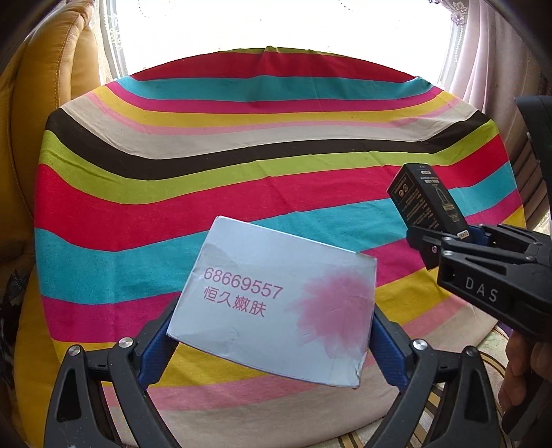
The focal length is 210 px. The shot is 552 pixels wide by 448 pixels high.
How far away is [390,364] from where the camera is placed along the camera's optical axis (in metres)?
0.067

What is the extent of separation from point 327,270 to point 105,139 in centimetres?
32.8

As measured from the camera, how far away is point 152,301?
17.4 cm

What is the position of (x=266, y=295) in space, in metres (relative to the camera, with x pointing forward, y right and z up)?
(0.087, -0.003, -0.024)

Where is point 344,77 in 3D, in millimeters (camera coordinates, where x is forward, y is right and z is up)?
(400, 182, 405)

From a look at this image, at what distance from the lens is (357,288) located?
0.298ft

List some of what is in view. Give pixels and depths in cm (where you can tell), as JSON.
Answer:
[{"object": "pale blue box", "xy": [273, 303], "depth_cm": 8.6}, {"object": "yellow leather seat", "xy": [41, 103]}, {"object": "striped cloth", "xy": [242, 145], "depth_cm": 31.7}]

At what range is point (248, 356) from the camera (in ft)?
0.246

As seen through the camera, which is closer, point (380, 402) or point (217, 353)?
point (217, 353)

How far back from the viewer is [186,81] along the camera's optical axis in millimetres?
335

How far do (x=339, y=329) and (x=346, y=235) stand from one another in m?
0.152

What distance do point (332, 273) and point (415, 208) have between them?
104 millimetres

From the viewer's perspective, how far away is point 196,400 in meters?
0.127

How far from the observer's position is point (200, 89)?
35.1 cm

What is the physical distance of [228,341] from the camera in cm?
7.7

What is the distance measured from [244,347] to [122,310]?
168 mm

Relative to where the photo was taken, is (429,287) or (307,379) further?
(429,287)
